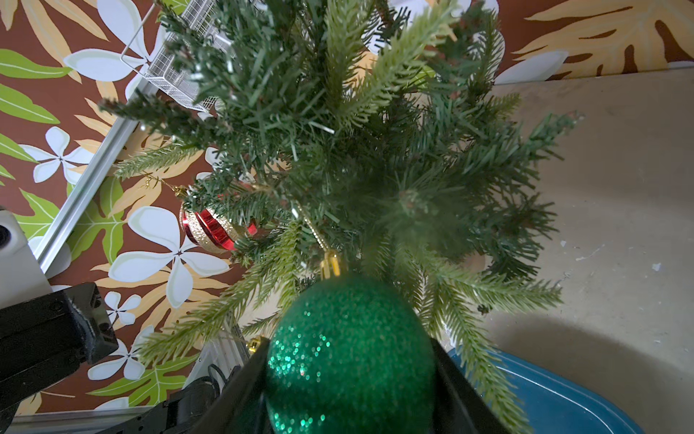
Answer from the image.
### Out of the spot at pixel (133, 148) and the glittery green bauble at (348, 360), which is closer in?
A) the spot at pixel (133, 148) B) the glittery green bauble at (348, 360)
B

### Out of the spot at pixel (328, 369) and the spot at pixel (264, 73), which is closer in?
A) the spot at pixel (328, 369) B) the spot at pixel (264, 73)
A

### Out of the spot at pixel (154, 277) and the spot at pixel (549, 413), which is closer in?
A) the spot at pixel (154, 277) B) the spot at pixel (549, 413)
B

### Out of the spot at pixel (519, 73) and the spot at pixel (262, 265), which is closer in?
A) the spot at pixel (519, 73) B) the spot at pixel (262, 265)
B

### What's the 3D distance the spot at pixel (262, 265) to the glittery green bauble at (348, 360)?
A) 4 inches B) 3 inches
A

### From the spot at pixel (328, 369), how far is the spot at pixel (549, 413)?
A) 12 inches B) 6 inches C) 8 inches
A

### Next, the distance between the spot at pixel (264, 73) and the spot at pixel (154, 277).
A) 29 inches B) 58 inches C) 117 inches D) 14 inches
A

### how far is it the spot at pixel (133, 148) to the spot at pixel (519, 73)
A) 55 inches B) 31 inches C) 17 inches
B

